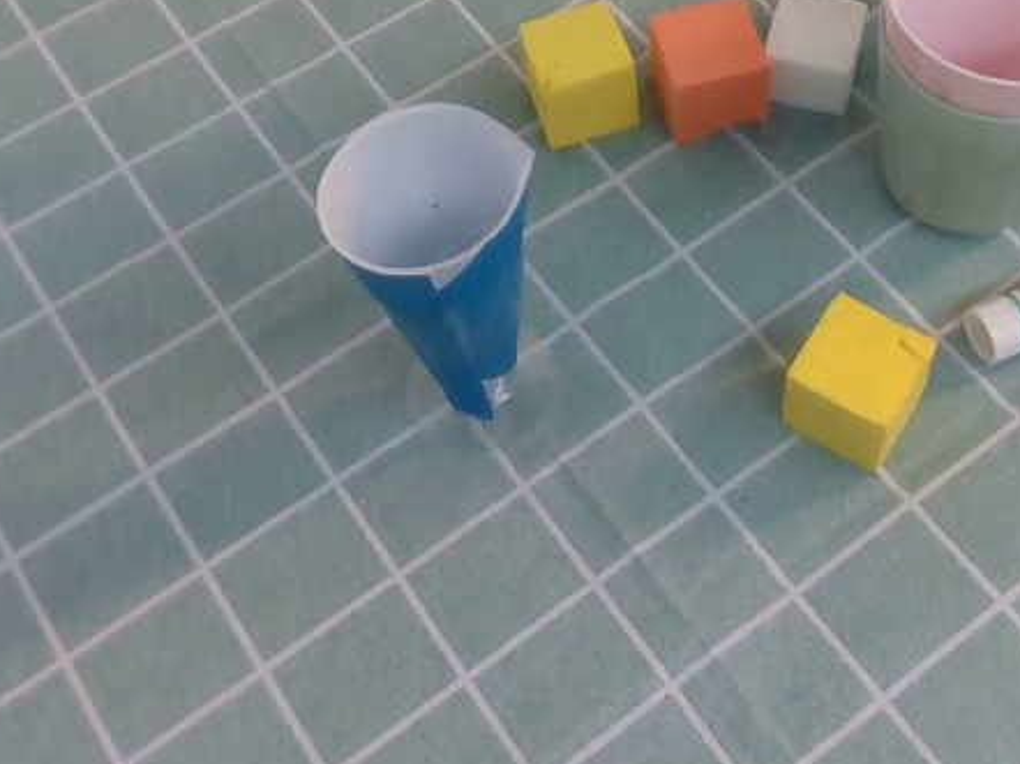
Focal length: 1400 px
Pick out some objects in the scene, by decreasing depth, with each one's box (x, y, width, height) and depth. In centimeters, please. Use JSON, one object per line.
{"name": "yellow cube", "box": [522, 2, 117, 148], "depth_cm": 49.8}
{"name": "yellow cube", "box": [782, 295, 155, 176], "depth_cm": 43.0}
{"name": "blue cup", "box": [316, 104, 217, 316], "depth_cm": 40.8}

